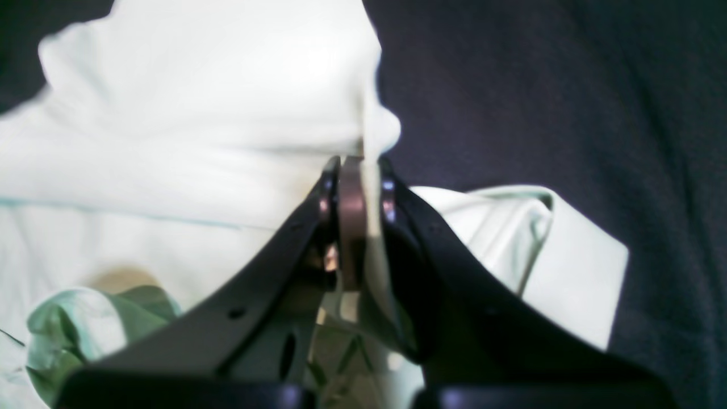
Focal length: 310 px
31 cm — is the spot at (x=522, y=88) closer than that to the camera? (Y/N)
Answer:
Y.
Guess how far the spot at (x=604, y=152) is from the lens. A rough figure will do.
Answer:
14 cm.
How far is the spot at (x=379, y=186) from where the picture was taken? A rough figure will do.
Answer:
10 cm.
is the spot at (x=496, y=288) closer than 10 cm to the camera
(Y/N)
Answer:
Y.
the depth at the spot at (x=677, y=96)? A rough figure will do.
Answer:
14 cm.
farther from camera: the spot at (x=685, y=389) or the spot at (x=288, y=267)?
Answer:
The spot at (x=685, y=389).
